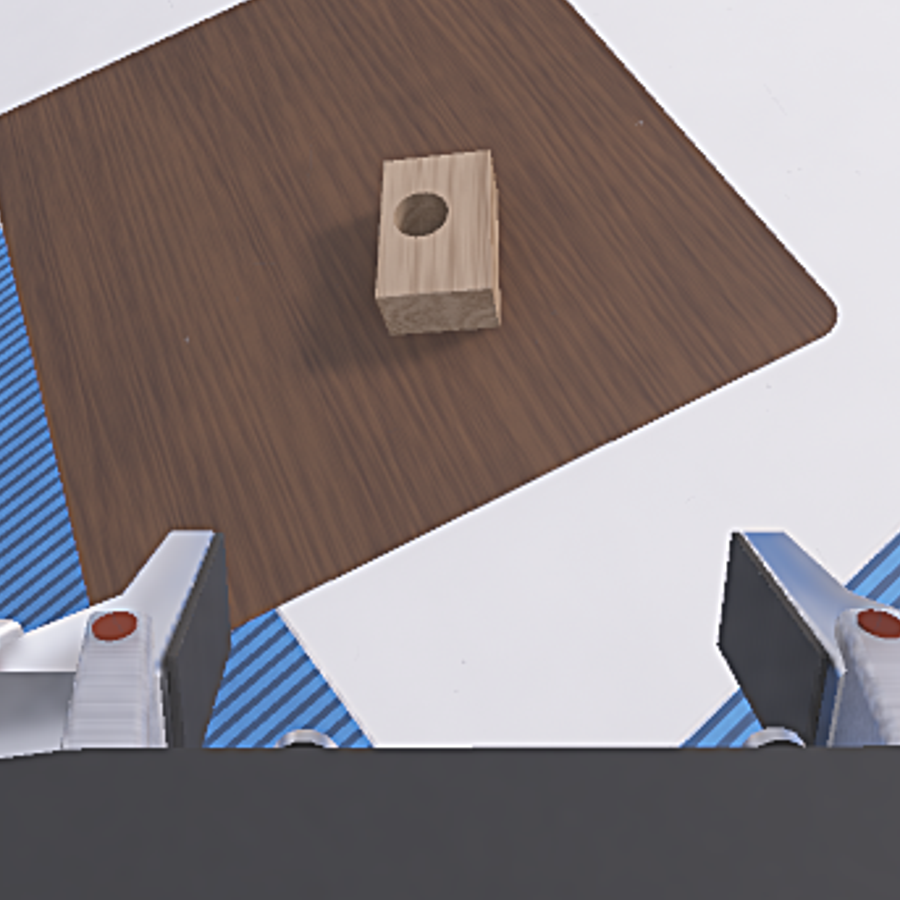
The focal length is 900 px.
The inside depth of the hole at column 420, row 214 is 21 mm.
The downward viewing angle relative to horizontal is 65°.
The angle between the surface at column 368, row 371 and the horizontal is 0°.
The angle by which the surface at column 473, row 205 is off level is 0°.
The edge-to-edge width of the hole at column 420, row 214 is 26 mm.
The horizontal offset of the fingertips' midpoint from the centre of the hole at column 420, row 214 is 239 mm.
